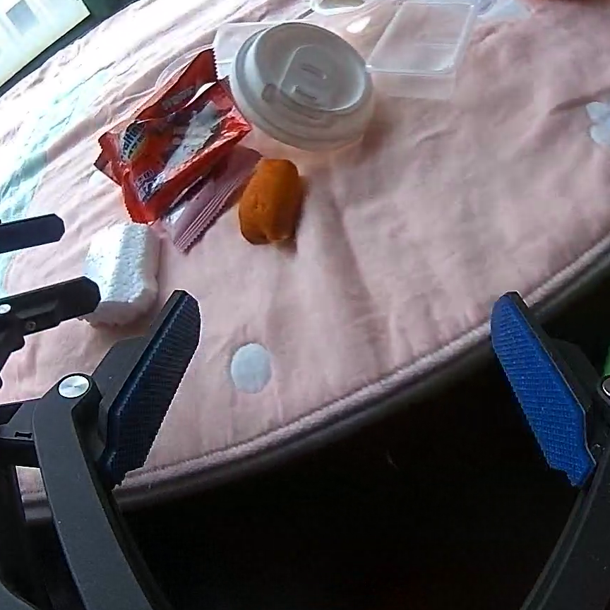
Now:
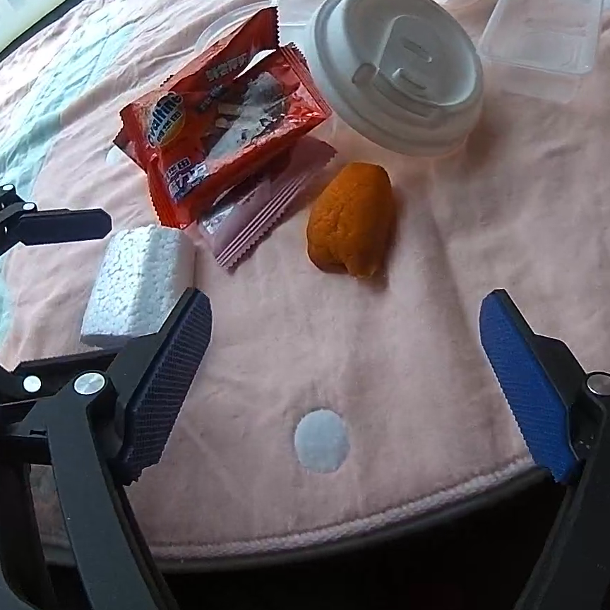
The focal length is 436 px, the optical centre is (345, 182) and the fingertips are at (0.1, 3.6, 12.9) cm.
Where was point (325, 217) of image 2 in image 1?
[248, 200]
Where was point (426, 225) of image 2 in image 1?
[325, 200]
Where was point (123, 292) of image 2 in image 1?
[104, 272]
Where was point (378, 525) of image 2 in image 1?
[295, 432]
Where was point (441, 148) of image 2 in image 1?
[335, 143]
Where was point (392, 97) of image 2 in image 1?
[293, 108]
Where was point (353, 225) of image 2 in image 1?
[268, 202]
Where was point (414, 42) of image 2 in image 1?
[312, 65]
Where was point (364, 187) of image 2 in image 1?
[275, 175]
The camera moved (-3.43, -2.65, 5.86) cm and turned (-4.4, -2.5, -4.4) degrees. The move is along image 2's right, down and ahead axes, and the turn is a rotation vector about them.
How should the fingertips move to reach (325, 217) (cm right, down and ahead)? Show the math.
Match in image 1: (248, 200)
Lens distortion: small
With the camera's turn undone = (248, 200) rotated by (4.4, 2.5, 4.4) degrees = (268, 160)
Shift in x = 268 - 325 = -57 px
Pixels from centre = 268 - 345 = -77 px
Depth = (focal length * move right - pixels from centre * move ahead) / shift = (436 * (-3.43) - (-77) * 5.86) / (-57) = (-1495.48 - (-451.22)) / (-57) = -1044.26 / (-57) = 18.3 cm
Right of the camera = (x - centre x) * depth / focal length = (325 - 345) * 18.3 / 436 = -0.8 cm
Down from the camera = (y - centre y) * depth / focal length = (217 - 182) * 18.3 / 436 = 1.5 cm
From the fingertips = (right, down, depth) - fingertips = (-0.8, 1.5, 18.3) - (0.1, 3.6, 12.9) = (-0.9, -2.1, 5.4) cm
Between the fingers? no
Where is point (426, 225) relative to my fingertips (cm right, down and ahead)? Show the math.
Match in image 1: (325, 200)
Lens distortion: small
With the camera's turn undone = (325, 200) rotated by (4.4, 2.5, 4.4) degrees = (344, 166)
Shift in x = 344 - 426 = -82 px
Pixels from centre = 344 - 345 = -1 px
Depth = (focal length * move right - pixels from centre * move ahead) / shift = (436 * (-3.43) - (-1) * 5.86) / (-82) = (-1495.48 - (-5.86)) / (-82) = -1489.62 / (-82) = 18.2 cm
Right of the camera = (x - centre x) * depth / focal length = (426 - 345) * 18.2 / 436 = 3.4 cm
Down from the camera = (y - centre y) * depth / focal length = (225 - 182) * 18.2 / 436 = 1.8 cm
From the fingertips = (right, down, depth) - fingertips = (3.4, 1.8, 18.2) - (0.1, 3.6, 12.9) = (3.3, -1.8, 5.3) cm
Between the fingers? no
